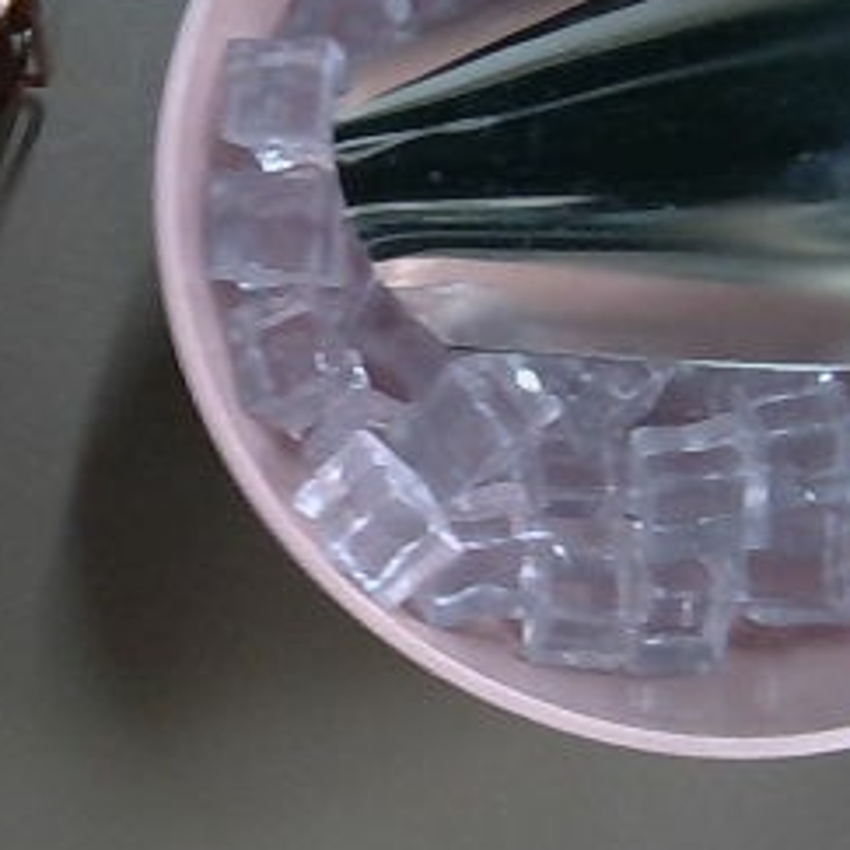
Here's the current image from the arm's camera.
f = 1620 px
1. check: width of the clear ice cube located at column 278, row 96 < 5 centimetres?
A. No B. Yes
B
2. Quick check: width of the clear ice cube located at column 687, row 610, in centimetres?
2 centimetres
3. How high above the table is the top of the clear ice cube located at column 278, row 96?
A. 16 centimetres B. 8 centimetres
B
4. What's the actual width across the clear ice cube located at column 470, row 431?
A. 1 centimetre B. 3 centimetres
B
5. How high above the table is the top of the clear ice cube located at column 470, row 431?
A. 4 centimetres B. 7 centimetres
B
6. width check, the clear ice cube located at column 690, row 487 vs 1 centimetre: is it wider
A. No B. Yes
B
